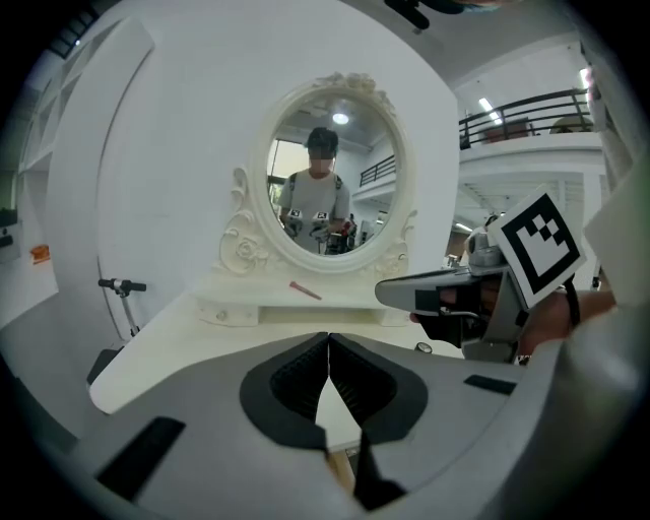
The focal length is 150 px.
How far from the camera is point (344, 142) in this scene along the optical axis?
17.00 inches

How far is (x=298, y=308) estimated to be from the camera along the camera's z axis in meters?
0.493

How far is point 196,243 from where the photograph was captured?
0.395 m

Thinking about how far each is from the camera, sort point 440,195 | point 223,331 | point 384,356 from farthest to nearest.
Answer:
point 440,195
point 223,331
point 384,356

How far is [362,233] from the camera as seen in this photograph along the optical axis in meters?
0.510

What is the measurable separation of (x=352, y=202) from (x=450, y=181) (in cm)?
54.8

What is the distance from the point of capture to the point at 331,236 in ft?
1.593

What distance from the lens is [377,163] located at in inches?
18.55

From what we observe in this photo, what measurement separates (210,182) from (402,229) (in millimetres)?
645

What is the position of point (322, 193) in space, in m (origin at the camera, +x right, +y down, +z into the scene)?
(-0.012, -0.201, 0.455)

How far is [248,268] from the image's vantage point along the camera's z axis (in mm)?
427

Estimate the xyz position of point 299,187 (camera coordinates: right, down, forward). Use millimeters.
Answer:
(-82, -212, 432)

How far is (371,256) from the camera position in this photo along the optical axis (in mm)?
503

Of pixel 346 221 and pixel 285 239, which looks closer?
pixel 285 239

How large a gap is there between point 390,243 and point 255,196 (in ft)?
1.487

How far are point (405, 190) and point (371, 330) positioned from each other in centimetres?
48.8

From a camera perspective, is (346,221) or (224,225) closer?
(224,225)
